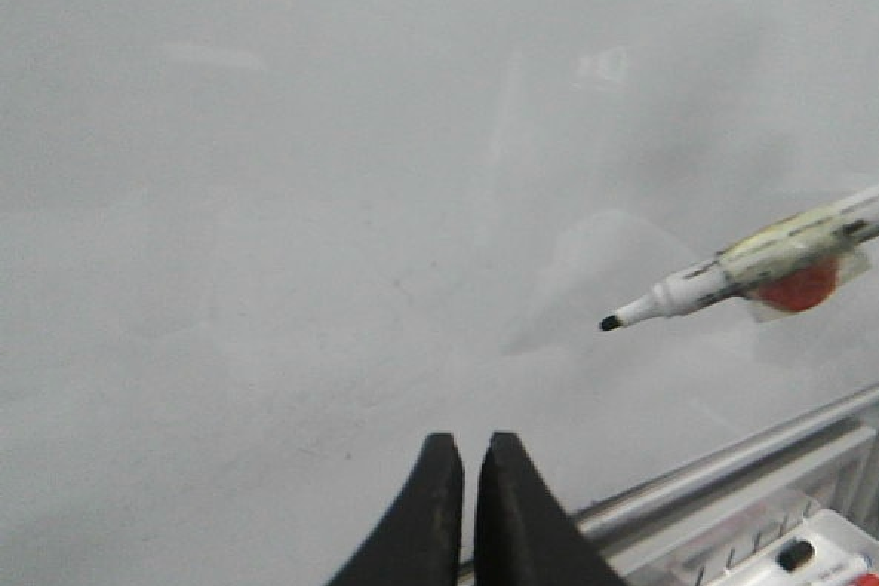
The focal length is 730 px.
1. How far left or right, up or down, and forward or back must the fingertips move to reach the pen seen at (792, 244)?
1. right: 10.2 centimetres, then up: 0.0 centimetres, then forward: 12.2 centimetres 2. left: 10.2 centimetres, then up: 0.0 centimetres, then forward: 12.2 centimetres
1
